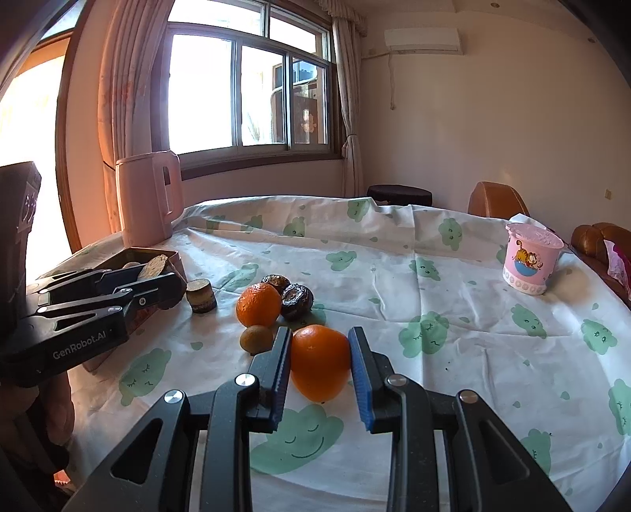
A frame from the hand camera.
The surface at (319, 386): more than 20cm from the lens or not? No.
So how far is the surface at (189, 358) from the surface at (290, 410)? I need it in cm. 10.7cm.
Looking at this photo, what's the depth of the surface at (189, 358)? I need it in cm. 18.8cm.
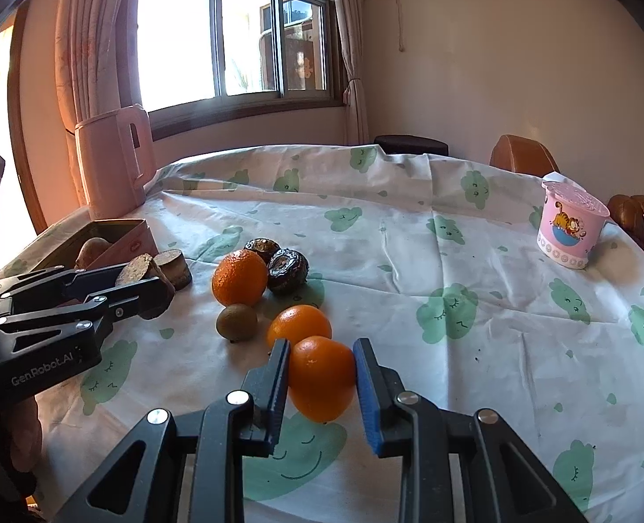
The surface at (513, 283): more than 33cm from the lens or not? No.
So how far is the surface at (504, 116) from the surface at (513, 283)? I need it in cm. 230.1cm.
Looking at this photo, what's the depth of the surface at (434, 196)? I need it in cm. 34.6cm.
